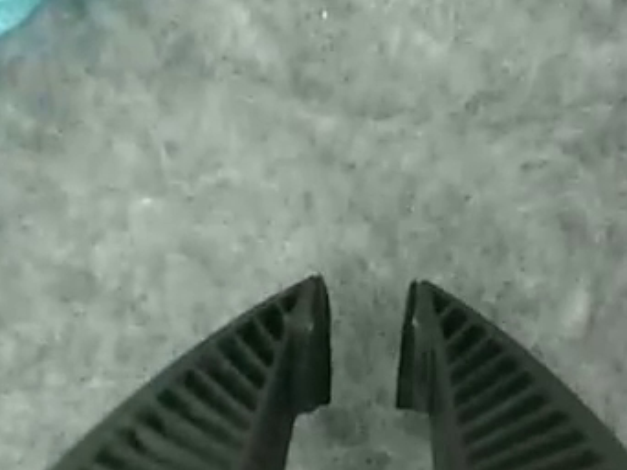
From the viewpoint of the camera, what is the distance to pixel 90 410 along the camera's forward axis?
136mm

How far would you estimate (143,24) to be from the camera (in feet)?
0.451

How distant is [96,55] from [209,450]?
7.1cm

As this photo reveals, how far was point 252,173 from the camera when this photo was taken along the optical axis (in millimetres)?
137

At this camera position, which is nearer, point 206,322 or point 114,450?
point 114,450

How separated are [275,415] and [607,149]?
0.073 m

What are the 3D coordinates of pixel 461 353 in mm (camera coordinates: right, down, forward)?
(20, 16, 115)

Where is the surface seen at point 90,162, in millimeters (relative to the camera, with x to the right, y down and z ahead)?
(-35, -12, 136)

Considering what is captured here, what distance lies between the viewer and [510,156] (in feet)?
0.450

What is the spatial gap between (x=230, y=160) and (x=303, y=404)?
0.042 meters

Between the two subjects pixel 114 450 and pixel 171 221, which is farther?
pixel 171 221

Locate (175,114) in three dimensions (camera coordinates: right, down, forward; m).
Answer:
(-0.022, -0.020, 0.137)

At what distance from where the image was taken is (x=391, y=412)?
0.135 metres

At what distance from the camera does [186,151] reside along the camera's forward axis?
0.448 ft

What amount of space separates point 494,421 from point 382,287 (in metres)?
0.041

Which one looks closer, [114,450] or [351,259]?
[114,450]

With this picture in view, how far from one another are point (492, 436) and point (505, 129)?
0.059m

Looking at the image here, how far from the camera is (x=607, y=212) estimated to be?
137mm

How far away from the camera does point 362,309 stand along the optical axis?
136mm

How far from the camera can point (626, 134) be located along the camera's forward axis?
13.8 centimetres

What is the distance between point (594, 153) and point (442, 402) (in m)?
0.059
